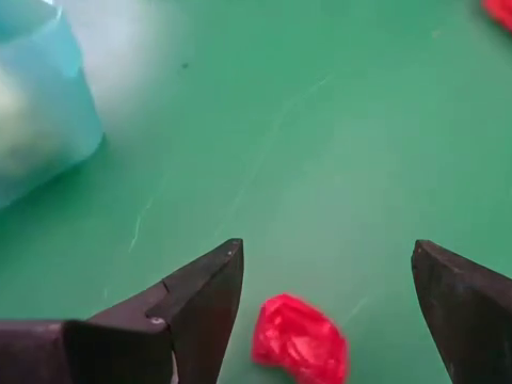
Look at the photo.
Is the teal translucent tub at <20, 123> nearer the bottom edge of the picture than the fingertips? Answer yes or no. No
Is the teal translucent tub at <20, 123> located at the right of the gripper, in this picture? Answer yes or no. No
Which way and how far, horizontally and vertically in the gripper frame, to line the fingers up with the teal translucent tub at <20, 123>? 12.2 cm left, 3.5 cm up
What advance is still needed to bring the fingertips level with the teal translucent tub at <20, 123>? ~4.9 cm
